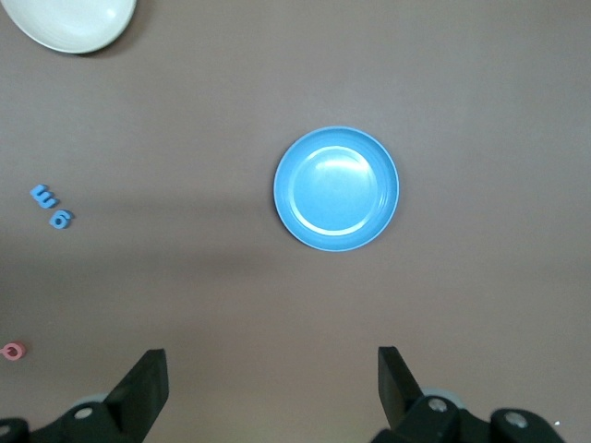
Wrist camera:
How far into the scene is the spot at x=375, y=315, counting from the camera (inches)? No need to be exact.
25in.
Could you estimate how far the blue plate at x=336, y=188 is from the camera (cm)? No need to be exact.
58cm.
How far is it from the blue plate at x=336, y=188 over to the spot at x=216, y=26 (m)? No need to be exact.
0.31m.
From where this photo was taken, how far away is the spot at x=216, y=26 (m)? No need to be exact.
0.54m.
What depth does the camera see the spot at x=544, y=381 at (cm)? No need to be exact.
65cm.
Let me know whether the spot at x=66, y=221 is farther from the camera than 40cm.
Yes.
